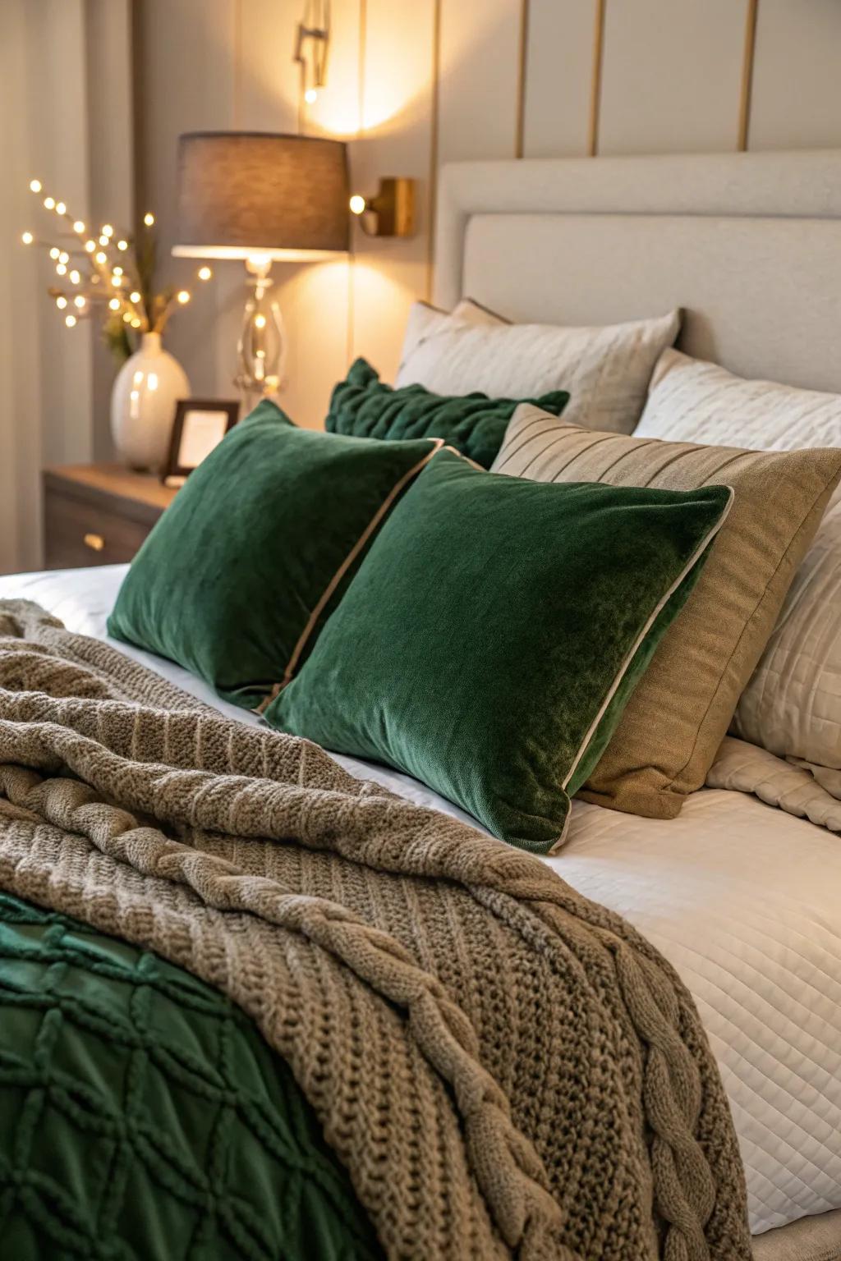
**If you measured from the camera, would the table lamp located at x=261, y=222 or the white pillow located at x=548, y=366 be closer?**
The white pillow

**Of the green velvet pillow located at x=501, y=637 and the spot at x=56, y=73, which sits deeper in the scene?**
The spot at x=56, y=73

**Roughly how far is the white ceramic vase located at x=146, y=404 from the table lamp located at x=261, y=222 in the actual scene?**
Around 0.6 m

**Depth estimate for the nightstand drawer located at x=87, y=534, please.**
Around 4.4 m

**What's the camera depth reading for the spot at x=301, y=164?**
Around 4.0 m

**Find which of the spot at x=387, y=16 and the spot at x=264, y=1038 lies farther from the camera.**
The spot at x=387, y=16

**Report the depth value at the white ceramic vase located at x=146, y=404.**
Around 4.5 m

